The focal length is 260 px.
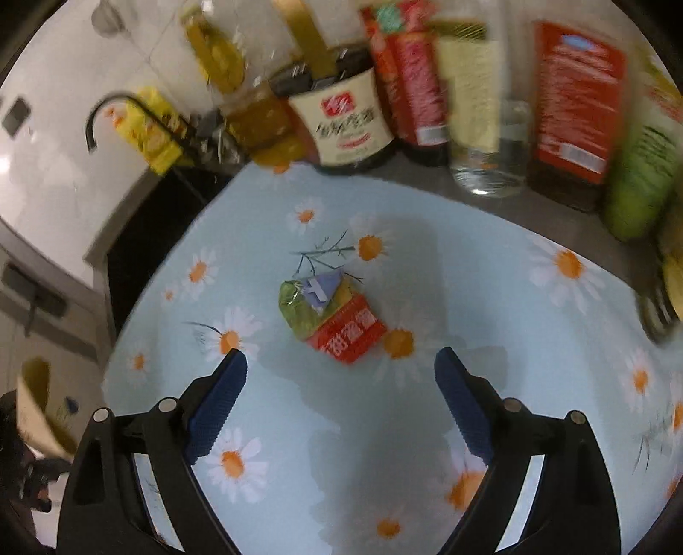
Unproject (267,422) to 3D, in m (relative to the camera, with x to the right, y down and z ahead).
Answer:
(-0.048, 0.094, 0.155)

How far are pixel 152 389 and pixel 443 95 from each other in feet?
1.189

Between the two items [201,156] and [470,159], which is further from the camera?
[201,156]

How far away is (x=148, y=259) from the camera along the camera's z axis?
1.935 ft

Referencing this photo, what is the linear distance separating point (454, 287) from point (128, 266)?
2.495 ft

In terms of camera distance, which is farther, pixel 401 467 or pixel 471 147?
pixel 471 147

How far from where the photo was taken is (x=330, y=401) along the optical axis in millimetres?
149

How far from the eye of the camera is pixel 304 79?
0.159 m

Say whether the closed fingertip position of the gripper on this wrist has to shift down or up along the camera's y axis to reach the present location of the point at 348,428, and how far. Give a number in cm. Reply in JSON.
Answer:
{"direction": "down", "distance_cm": 4.9}

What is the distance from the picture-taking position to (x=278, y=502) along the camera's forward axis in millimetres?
124

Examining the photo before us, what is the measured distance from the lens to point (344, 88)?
0.522ft

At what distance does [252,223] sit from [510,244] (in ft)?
0.773

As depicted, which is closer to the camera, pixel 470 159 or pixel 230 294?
pixel 470 159

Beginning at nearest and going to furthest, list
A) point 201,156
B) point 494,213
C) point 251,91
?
point 494,213 < point 251,91 < point 201,156

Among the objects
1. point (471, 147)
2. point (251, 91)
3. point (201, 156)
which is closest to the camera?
point (471, 147)

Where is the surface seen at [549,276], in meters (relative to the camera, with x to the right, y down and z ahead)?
(0.139, -0.005, 0.131)

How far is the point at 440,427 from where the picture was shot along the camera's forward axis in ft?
0.394

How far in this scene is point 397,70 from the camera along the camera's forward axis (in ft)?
0.448

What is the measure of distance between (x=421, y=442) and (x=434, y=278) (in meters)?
0.102

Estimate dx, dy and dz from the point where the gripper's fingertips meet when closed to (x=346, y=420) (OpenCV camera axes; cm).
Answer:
(0.4, 4.5, 1.1)

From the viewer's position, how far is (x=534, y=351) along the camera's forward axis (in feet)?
0.385

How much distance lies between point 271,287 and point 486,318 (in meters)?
0.160

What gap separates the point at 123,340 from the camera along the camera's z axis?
0.264 m

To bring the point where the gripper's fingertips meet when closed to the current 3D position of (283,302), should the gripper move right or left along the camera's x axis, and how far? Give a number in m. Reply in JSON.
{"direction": "left", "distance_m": 0.038}

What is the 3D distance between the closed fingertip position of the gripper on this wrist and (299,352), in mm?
52

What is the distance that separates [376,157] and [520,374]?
210 mm

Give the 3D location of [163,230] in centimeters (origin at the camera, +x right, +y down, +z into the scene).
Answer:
(-48.1, -14.5, 59.6)
